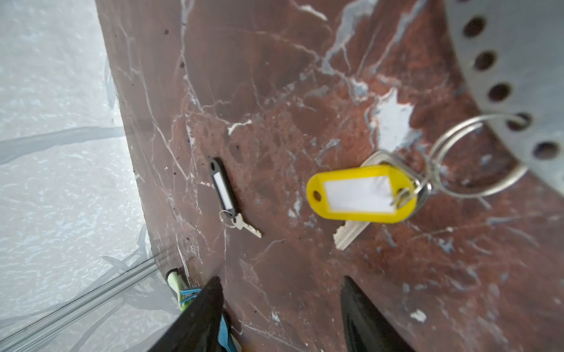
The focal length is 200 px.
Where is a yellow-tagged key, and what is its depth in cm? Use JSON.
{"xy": [353, 194], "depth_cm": 8.5}
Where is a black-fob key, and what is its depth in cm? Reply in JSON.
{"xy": [224, 189], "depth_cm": 16.2}
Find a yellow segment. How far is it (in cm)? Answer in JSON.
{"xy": [400, 182], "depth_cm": 7.3}
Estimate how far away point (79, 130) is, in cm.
32.7
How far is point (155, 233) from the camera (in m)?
0.418
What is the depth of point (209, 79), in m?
0.137
